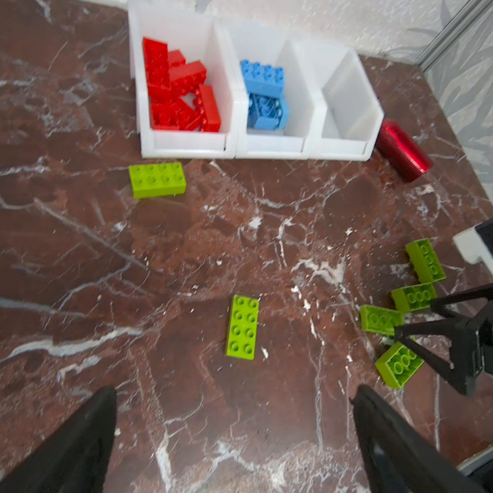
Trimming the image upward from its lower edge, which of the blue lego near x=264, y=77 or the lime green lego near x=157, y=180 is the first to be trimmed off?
The lime green lego
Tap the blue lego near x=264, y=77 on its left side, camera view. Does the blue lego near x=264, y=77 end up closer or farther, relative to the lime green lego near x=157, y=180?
Farther
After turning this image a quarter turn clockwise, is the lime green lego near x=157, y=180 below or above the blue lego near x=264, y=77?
Above
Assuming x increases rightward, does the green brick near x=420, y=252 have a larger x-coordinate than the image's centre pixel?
Yes
